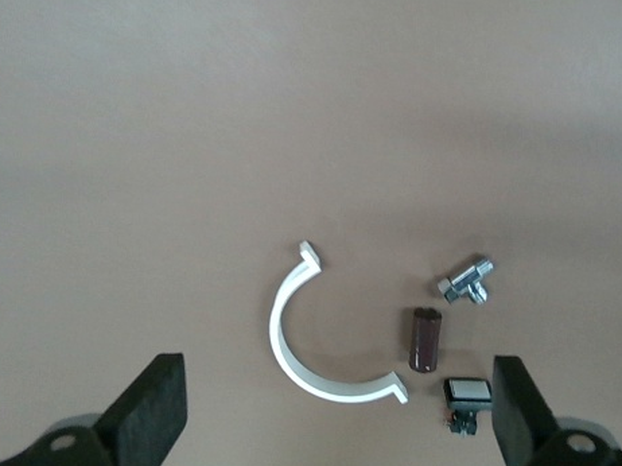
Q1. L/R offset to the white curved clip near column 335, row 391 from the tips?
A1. Left by 0.028 m

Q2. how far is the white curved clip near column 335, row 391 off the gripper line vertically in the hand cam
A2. Down by 0.185 m

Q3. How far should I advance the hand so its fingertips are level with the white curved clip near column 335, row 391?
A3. 0.370 m

